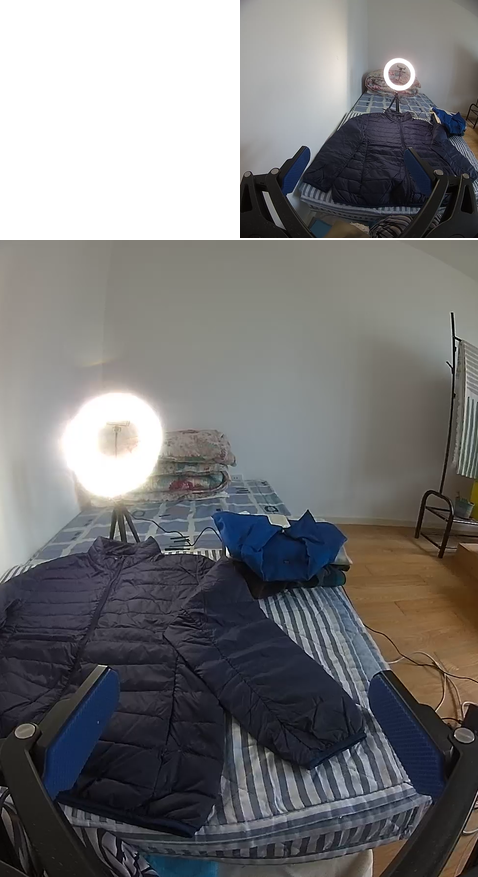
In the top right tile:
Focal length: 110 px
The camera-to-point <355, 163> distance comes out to 20 inches.
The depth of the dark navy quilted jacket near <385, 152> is 22 inches.
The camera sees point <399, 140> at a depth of 25 inches.
